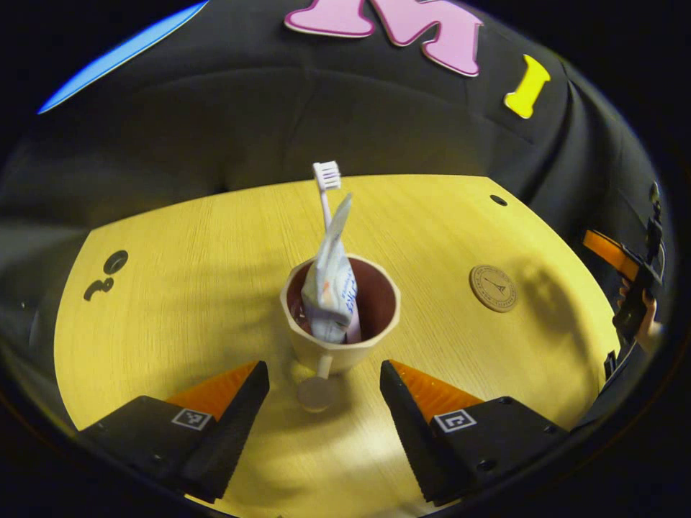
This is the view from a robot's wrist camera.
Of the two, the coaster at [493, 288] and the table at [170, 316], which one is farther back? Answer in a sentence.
The coaster sits farther back.
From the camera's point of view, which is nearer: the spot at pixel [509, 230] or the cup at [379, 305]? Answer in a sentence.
That would be the cup at [379, 305].
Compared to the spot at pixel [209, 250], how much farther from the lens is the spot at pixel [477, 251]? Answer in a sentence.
It's 6.9 cm farther away.
